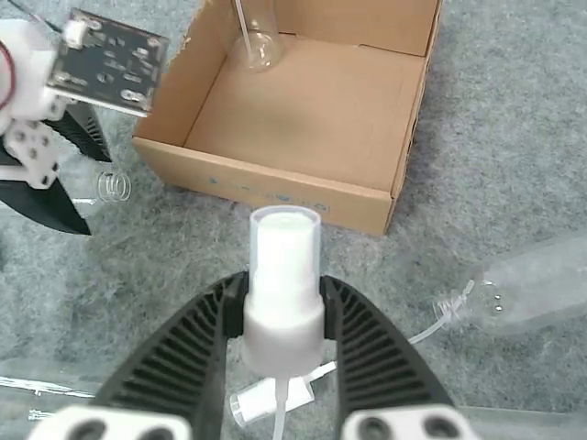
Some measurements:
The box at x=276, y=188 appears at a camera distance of 0.30 metres.
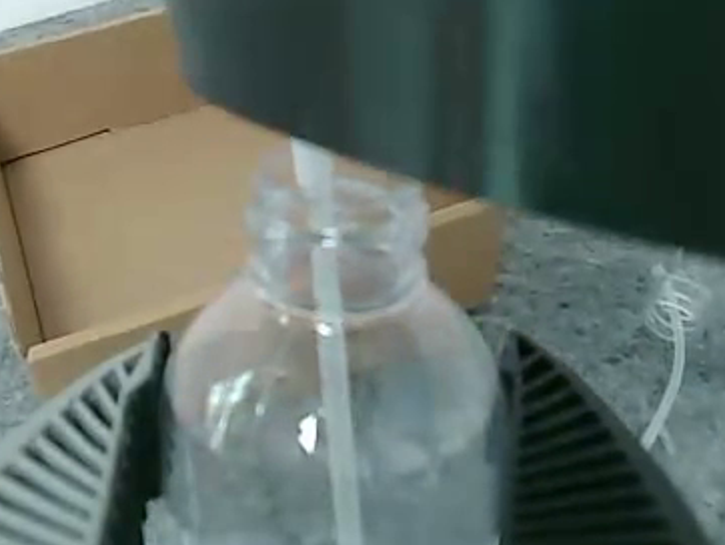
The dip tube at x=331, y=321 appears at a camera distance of 0.11 metres.
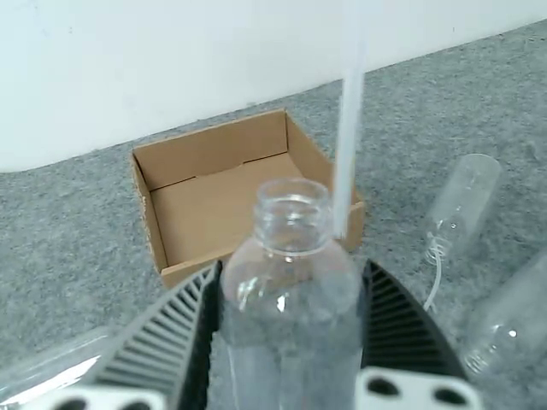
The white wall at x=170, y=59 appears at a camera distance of 0.51 metres.
